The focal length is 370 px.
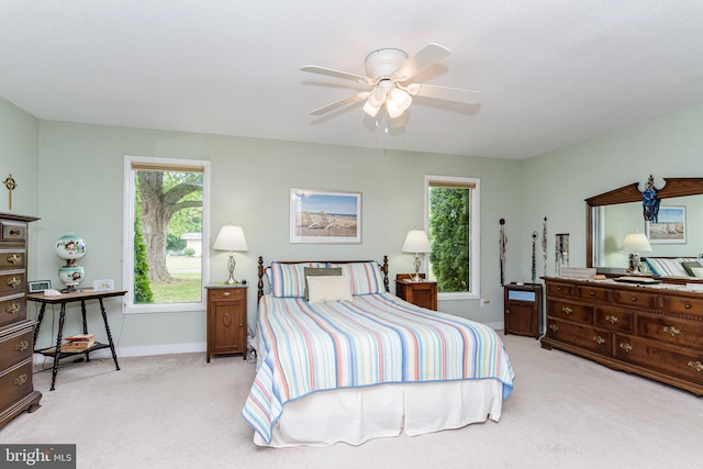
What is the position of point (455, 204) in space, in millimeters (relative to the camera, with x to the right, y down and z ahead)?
(1540, -440, 5562)

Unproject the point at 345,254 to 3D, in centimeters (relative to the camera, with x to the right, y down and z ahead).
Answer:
(-8, 26, 495)

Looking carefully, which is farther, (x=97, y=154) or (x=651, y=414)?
(x=97, y=154)

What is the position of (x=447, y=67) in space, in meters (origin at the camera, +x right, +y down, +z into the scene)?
(0.71, -1.23, 2.77)

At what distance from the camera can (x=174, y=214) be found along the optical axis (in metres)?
4.51

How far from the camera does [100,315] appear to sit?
13.6ft

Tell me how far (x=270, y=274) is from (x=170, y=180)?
1.66m

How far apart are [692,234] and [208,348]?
4930 mm

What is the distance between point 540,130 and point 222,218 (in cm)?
385

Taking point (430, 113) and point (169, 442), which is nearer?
point (169, 442)

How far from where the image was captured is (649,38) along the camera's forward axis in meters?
2.38

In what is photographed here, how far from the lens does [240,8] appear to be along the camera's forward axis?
2080 mm

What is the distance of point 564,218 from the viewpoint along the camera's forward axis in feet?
16.4

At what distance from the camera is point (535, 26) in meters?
2.27

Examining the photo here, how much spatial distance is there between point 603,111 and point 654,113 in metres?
0.55

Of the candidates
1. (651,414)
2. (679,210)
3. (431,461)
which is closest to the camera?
(431,461)

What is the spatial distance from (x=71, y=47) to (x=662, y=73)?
13.9 ft

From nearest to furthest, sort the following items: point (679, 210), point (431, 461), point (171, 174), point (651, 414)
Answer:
point (431, 461) < point (651, 414) < point (679, 210) < point (171, 174)

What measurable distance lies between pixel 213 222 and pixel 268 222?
643 mm

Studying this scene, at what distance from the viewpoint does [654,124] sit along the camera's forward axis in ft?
12.7

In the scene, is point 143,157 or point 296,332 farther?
point 143,157

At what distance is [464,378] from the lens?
2.54m

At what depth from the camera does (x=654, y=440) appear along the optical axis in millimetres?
2396
